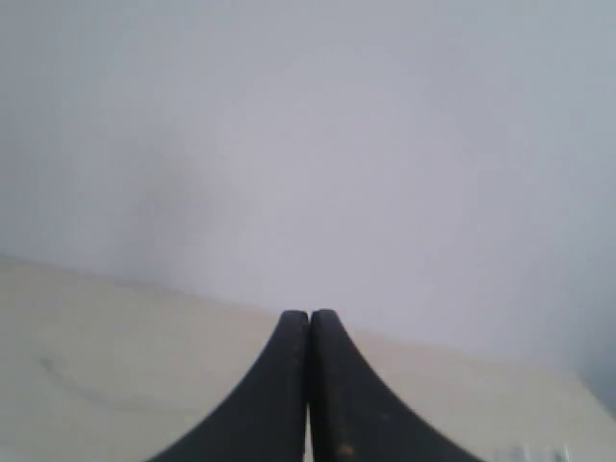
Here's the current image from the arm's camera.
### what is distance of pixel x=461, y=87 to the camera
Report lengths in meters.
0.614 m

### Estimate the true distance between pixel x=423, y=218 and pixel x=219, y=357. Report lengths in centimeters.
32.8 cm

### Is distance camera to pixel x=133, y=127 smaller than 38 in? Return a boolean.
True

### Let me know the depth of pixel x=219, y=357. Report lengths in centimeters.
59.4 cm

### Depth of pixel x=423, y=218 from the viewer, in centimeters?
66.1 cm

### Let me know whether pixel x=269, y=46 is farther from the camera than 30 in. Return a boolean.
False

